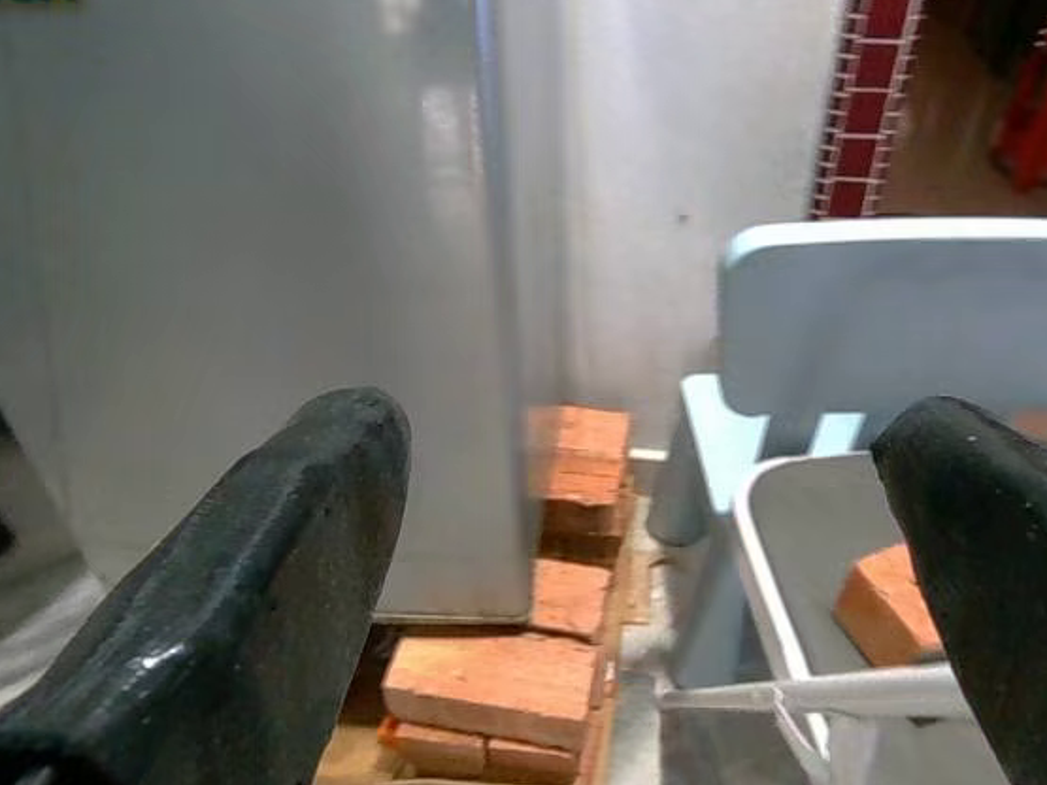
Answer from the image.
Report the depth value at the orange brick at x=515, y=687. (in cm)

74.2 cm

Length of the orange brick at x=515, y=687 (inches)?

8.0 in

